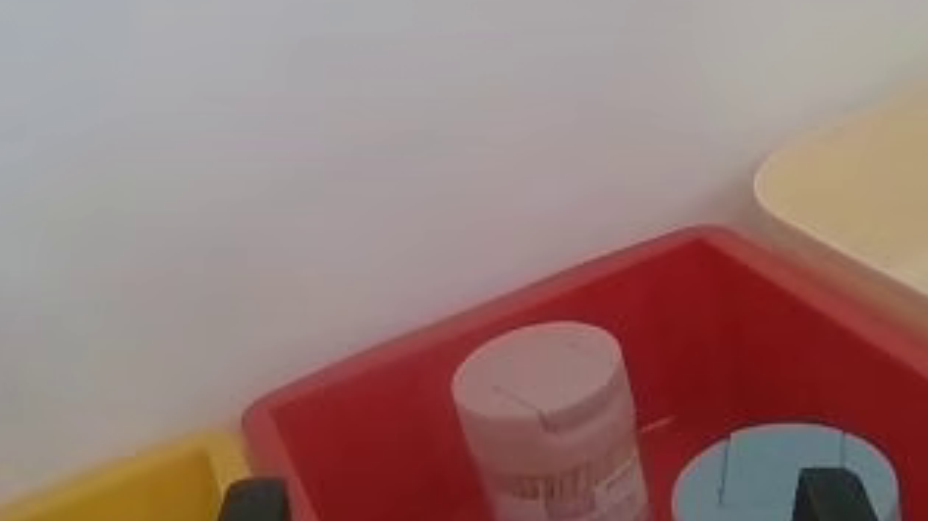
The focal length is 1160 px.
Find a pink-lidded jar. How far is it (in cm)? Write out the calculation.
Pixel: (543, 395)
Edges: (486, 494), (637, 452)
Span in the image = √((637 - 486)² + (494 - 452)²) = 157 px
Actual span ≈ 4.4 cm
Depth = focal length × actual span / span in the image = 1160 × 4.4 / 157 = 32.5 cm
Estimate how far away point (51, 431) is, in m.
0.36
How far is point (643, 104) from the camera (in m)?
0.42
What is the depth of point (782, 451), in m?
0.27
